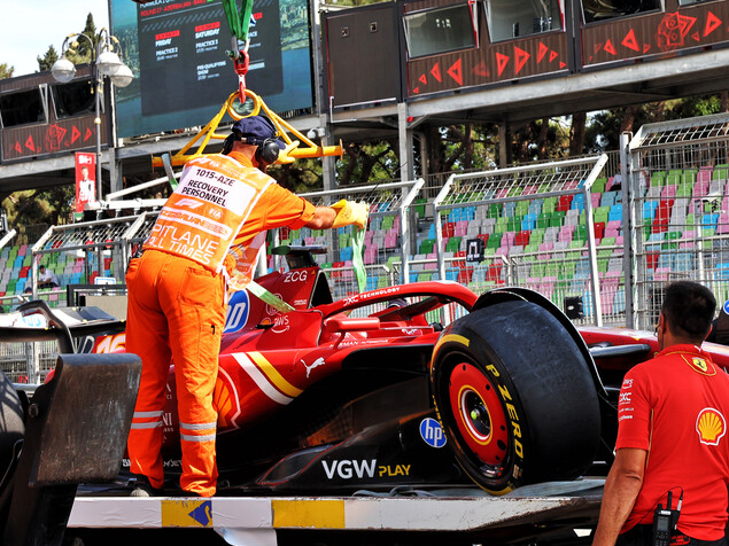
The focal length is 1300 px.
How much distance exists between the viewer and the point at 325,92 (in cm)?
3496

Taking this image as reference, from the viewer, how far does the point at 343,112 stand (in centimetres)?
3494

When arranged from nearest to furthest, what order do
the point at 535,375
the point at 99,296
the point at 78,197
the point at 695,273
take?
the point at 535,375
the point at 695,273
the point at 99,296
the point at 78,197

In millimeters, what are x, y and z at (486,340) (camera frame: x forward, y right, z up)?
(4339, 407, -224)

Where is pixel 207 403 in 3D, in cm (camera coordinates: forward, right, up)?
(549, -65, -54)

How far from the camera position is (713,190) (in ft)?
32.1

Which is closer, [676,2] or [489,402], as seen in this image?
[489,402]

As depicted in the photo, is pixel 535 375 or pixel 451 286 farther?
pixel 451 286

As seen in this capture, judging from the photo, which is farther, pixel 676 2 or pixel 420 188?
pixel 676 2

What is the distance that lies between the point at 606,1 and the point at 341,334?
1015 inches

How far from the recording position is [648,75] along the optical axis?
96.9 ft

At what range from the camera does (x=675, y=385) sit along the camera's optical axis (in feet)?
14.1

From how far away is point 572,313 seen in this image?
19.6 feet

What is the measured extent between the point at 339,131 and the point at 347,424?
103 feet

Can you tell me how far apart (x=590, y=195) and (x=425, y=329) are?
6.23 meters

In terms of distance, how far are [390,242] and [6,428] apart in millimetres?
8073

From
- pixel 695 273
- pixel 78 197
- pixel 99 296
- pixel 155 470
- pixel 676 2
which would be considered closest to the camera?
pixel 155 470

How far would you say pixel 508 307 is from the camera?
450 centimetres

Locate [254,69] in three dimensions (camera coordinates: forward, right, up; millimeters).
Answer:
(35196, -2956, 5483)

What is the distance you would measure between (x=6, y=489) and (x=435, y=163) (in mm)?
32605

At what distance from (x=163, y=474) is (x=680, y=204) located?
5388 millimetres

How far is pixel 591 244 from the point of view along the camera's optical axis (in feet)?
37.9

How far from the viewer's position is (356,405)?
18.2ft
